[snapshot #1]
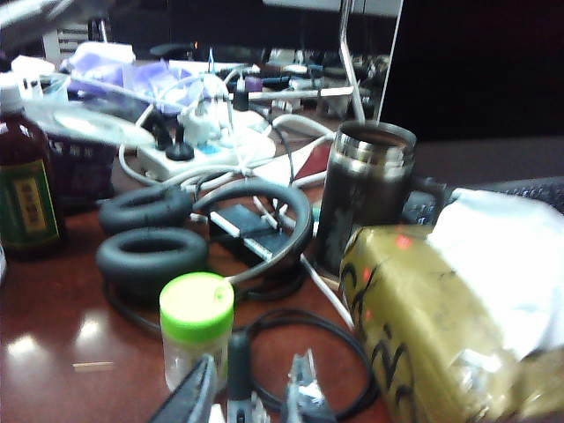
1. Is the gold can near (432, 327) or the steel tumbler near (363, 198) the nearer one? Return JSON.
{"estimate": "gold can"}
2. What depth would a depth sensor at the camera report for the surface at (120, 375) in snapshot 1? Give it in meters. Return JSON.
{"estimate_m": 0.314}
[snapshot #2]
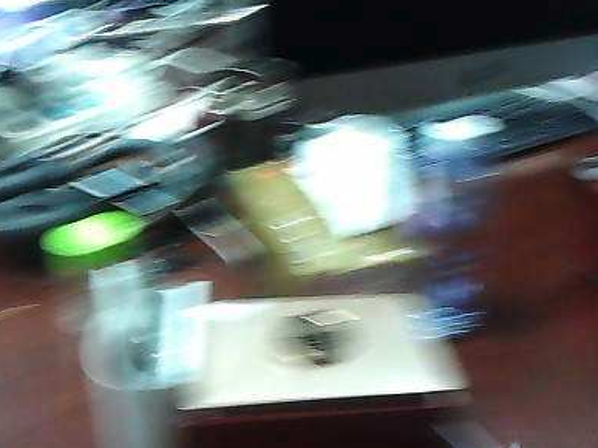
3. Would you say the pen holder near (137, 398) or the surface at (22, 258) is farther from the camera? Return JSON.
{"estimate": "surface at (22, 258)"}
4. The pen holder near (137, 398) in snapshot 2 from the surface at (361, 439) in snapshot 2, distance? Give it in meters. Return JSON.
{"estimate_m": 0.133}
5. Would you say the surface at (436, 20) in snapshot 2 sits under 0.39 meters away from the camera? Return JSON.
{"estimate": false}
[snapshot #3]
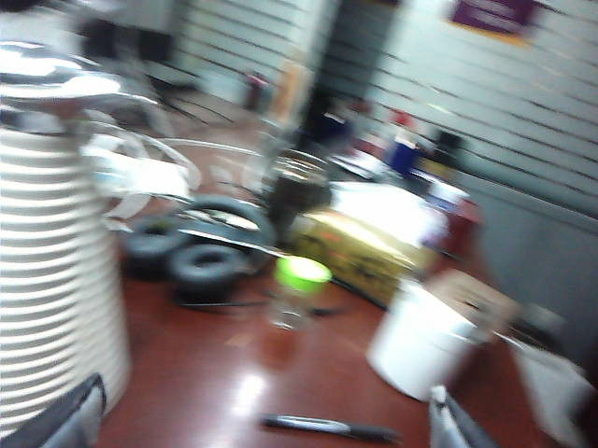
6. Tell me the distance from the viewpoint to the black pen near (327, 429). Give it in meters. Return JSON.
{"estimate_m": 0.403}
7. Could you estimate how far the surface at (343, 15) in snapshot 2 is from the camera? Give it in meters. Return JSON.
{"estimate_m": 0.739}
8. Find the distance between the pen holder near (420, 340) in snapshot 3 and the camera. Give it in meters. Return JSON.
{"estimate_m": 0.460}
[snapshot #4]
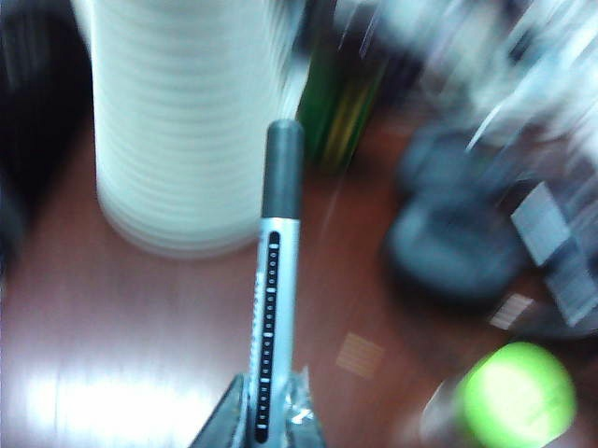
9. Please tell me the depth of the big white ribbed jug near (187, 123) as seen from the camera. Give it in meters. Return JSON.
{"estimate_m": 0.263}
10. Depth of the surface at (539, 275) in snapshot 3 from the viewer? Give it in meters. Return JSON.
{"estimate_m": 1.762}
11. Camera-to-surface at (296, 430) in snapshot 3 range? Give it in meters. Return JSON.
{"estimate_m": 0.401}
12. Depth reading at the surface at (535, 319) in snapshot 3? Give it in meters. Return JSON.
{"estimate_m": 1.829}
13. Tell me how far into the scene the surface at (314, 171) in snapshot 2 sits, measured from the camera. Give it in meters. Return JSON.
{"estimate_m": 0.649}
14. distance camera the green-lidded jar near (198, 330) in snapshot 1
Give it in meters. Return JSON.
{"estimate_m": 0.265}
